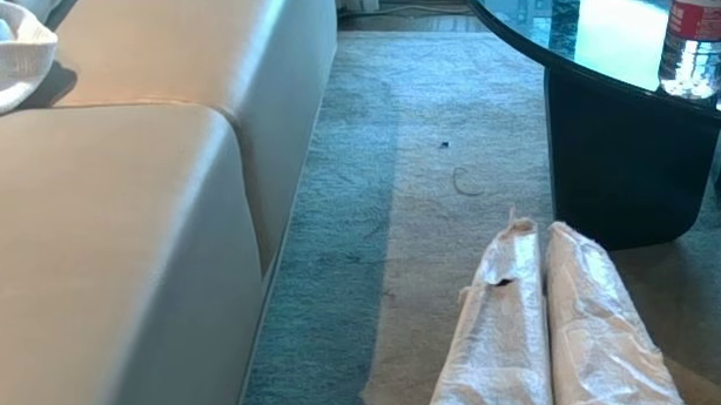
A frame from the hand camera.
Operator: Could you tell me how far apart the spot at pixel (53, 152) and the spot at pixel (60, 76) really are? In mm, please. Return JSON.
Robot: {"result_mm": 177}
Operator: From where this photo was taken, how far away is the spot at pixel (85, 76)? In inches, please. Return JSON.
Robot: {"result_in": 34.5}
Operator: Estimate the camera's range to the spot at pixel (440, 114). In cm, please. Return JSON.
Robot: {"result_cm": 167.5}
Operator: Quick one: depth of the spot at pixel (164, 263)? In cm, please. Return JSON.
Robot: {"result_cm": 60.6}
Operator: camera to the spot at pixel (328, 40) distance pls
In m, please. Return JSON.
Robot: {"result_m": 1.449}
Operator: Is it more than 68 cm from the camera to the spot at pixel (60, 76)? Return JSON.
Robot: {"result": true}
